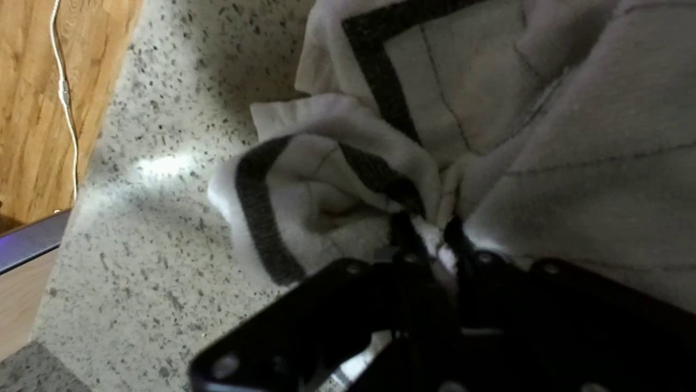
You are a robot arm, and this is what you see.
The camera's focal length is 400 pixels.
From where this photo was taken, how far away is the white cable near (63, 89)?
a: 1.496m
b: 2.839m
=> a
